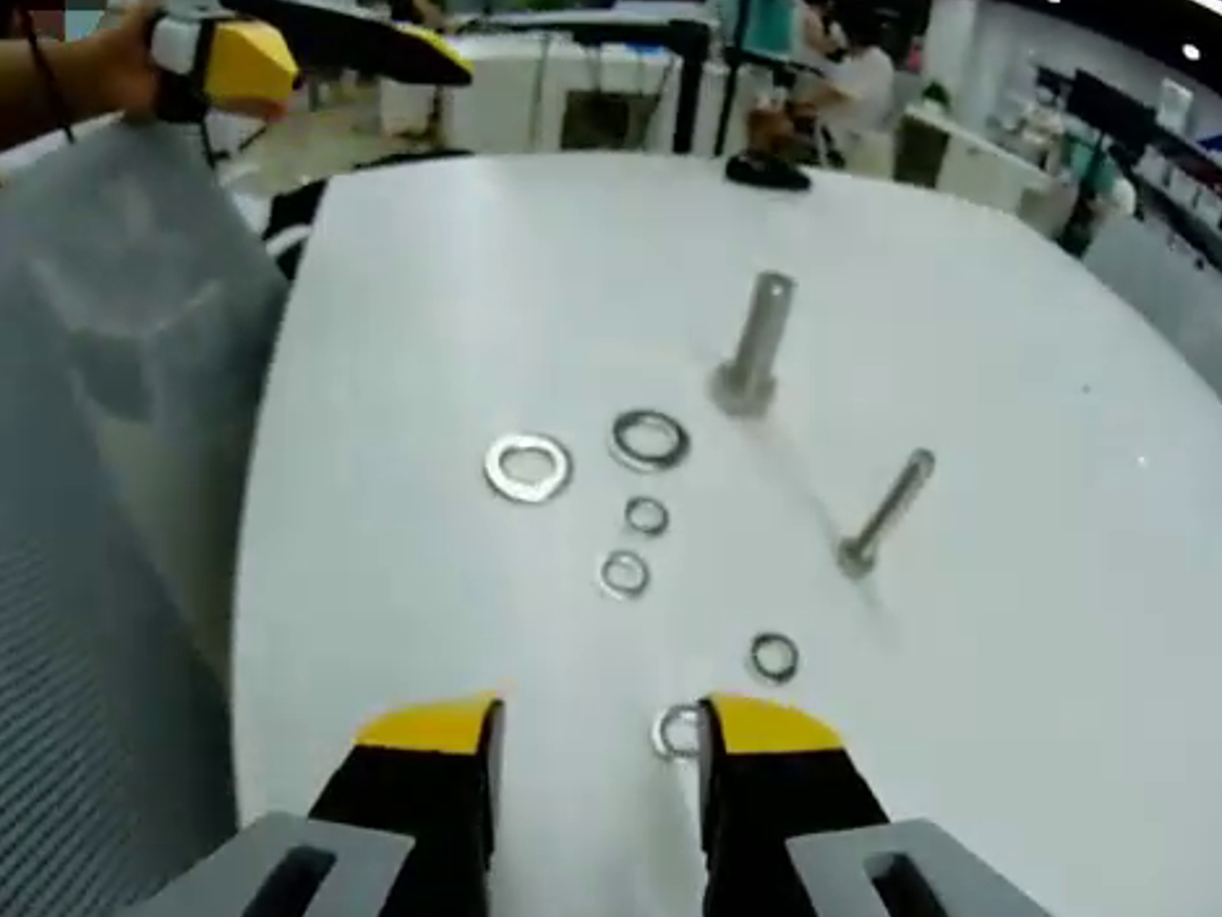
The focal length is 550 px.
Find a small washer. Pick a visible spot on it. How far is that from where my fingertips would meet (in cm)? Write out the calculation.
Where the fingertips would meet: pixel (594, 709), depth ≈ 12.5 cm
Small washer: pixel (643, 419), depth ≈ 24.5 cm
Forward = object depth − fingertip depth = 24.5 − 12.5 = 12.0 cm
Right of the fingertips ≈ 2.5 cm
Down from the fingertips ≈ -7.8 cm
Total distance = √(forward² + right² + down²) = √(12.0² + 2.5² + (-7.8)²) = 14.5 cm
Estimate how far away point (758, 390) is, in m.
0.249
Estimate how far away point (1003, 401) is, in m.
0.289
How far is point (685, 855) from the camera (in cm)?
12.3
